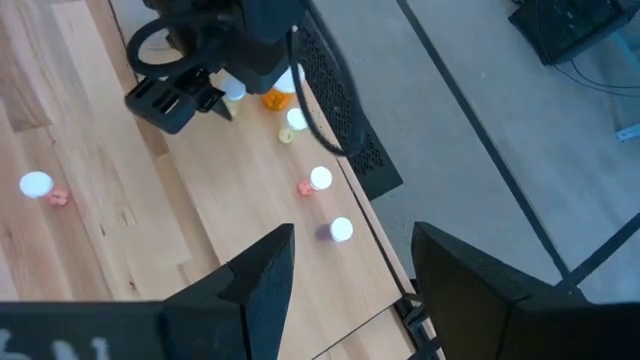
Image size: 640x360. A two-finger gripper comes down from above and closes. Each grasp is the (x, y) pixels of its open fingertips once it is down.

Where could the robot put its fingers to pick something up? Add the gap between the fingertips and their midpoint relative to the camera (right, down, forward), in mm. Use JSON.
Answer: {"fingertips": [[300, 172], [327, 197]], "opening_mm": 48, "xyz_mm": [-11, 4, 418]}

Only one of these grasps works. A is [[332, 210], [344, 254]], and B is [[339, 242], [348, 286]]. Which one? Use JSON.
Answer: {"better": "A", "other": "finger_hits_object"}

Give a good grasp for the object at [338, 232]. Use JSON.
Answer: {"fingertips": [[325, 216], [341, 250]]}

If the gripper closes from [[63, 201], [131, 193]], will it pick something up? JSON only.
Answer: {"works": false, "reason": "finger_hits_object"}

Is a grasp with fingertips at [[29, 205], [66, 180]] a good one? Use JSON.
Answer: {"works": true}

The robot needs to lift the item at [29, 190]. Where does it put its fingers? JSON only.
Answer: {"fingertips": [[29, 209], [65, 176]]}

